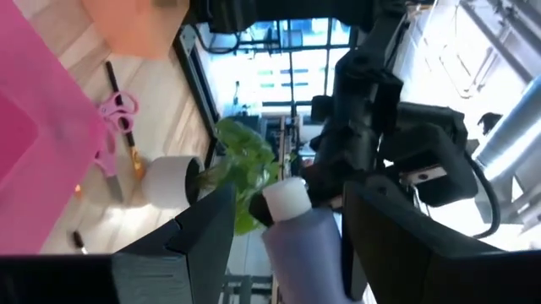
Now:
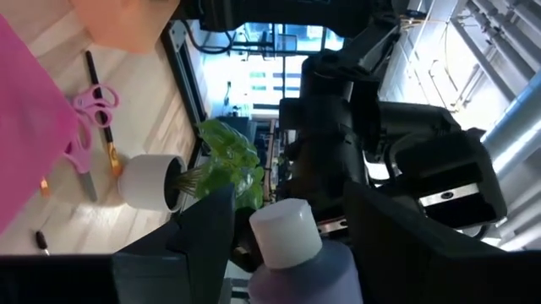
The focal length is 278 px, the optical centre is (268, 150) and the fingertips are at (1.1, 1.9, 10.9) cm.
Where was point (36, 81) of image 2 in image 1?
[69, 93]
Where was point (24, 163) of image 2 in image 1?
[62, 169]
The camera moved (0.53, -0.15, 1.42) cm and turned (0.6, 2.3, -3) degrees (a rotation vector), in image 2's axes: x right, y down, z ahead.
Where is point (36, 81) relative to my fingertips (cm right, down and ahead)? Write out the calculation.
Match in image 1: (69, 93)
Lens distortion: small
Corrected for the turn = (69, 93) rotated by (-0.6, -2.3, 3) degrees = (55, 83)
Shift in x = 55 − 36 = 19 px
Pixels from centre = 55 − 268 = -213 px
Depth = (focal length × move right − pixels from centre × move ahead) / shift = (278 × 0.53 − (-213) × 1.42) / 19 = (147.34 − (-302.46)) / 19 = 449.8 / 19 = 23.7 cm
Right of the camera ≈ -20.1 cm
Down from the camera ≈ -5.9 cm
From the fingertips = (right, down, depth) − fingertips = (-20.1, -5.9, 23.7) − (1.1, 1.9, 10.9) = (-21.2, -7.8, 12.8) cm
Between the fingers? no
